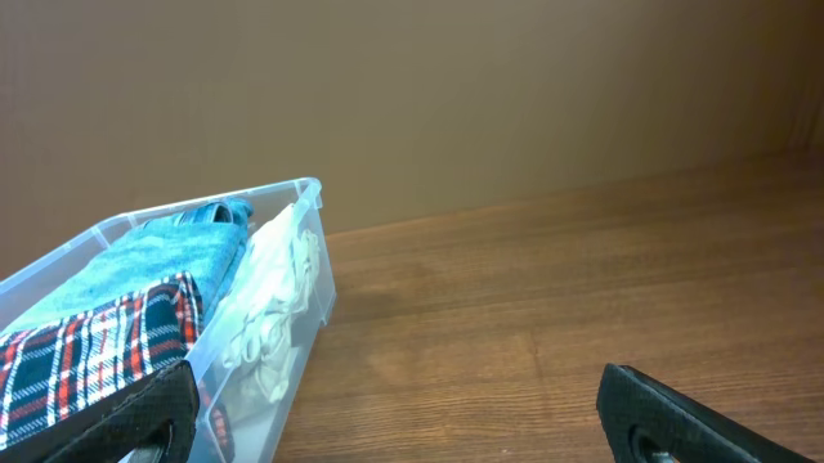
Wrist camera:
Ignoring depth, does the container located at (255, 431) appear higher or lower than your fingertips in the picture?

Lower.

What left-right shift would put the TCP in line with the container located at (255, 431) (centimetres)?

Left 11 centimetres.

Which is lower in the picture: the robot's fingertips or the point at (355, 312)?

The robot's fingertips.

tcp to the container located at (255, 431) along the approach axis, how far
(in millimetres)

130 millimetres.

